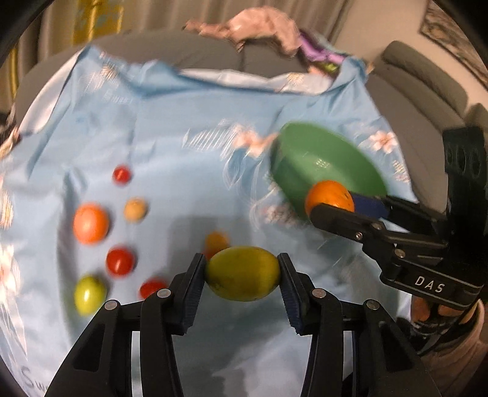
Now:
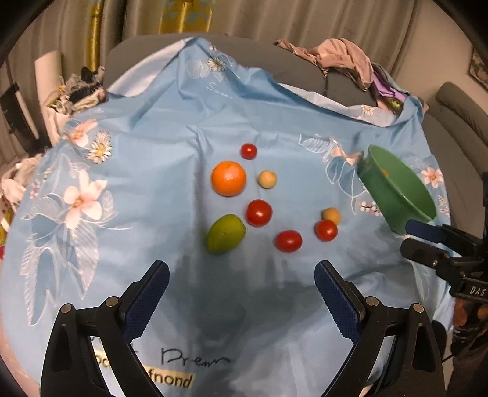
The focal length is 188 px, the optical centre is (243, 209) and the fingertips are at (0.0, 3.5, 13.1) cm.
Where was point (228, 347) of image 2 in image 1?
out of view
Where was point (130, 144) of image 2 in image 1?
[22, 201]
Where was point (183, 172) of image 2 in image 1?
[52, 228]
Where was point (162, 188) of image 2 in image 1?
[42, 250]
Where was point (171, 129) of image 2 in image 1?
[48, 174]
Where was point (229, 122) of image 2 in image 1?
[105, 143]
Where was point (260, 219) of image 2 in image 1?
[120, 269]
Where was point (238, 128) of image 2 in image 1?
[111, 149]
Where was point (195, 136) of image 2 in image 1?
[65, 177]
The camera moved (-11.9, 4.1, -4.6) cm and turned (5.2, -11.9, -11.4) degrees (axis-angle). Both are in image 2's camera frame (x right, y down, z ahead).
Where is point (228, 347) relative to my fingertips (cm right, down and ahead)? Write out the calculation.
Same point in image 1: out of view, so can't triangulate
Depth by eye ≈ 11.6 cm
Right of the camera ≈ -1.1 cm
Down from the camera ≈ 10.6 cm
Offset = (right, down, depth) - fingertips = (-1.1, 10.6, 11.6) - (0.0, 3.5, 13.1) = (-1.1, 7.1, -1.5) cm
Between the fingers? no
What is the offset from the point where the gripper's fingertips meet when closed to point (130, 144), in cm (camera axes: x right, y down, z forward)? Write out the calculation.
Same point in image 1: (22, 201)
Lens distortion: too large to triangulate
Depth by eye ≈ 24.0 cm
Right of the camera ≈ -17.4 cm
Down from the camera ≈ -10.0 cm
Offset = (right, down, depth) - fingertips = (-17.4, -10.0, 24.0) - (0.0, 3.5, 13.1) = (-17.4, -13.5, 10.9) cm
Between the fingers? no
